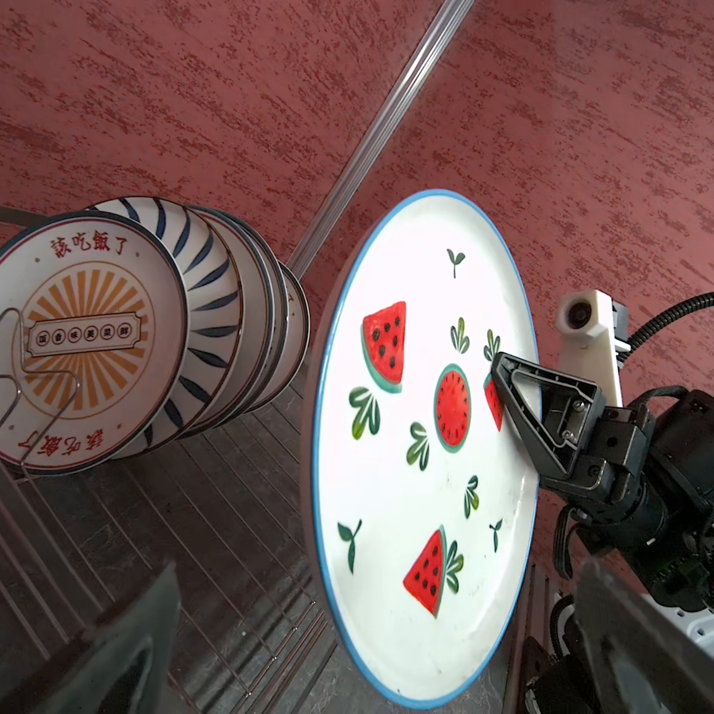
- side offset from the jaws to the plate located at (85, 276) (cm): left: 22
- jaw tips to the plate located at (85, 276) forward along the tool axis (cm): 24
